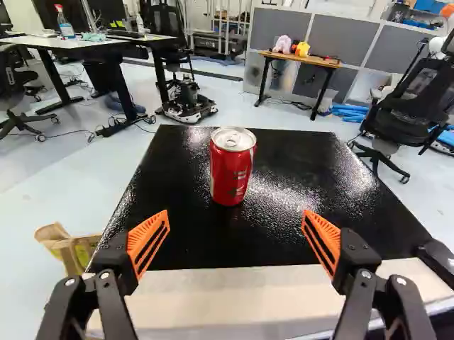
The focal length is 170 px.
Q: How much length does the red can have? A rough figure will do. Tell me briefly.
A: close to 12 cm
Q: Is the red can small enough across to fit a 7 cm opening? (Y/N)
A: Y
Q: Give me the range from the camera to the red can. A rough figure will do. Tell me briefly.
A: 21 cm from the camera.
